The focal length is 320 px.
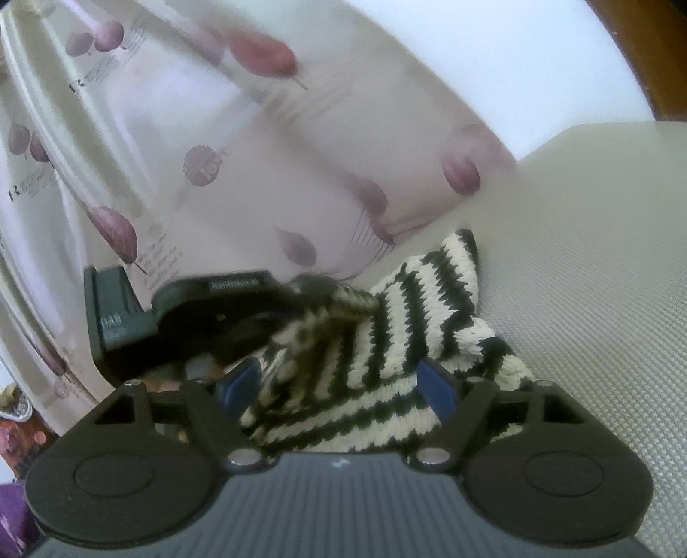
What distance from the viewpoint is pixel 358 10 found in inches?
14.75

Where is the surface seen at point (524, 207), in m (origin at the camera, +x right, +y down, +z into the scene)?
(0.221, -0.091, 0.322)

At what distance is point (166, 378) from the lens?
204mm

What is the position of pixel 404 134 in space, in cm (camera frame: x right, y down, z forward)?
(10.7, -23.5, 45.5)

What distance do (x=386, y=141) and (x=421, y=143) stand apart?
0.06 meters

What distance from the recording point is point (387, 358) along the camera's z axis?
10.05 inches

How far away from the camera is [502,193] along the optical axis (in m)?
0.40

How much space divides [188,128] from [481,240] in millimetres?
515

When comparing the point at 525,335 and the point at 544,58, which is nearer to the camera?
the point at 525,335

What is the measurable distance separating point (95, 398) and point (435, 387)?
39.21 inches

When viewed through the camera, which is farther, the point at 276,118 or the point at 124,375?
the point at 276,118

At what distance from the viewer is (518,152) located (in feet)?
1.49

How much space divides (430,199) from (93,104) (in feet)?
2.38

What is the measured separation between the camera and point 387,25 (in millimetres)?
392

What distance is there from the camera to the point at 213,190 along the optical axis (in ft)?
1.75

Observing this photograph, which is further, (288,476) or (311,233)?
(311,233)

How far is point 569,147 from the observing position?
1.139 ft

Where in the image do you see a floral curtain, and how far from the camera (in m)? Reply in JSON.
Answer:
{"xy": [258, 172], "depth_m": 0.516}
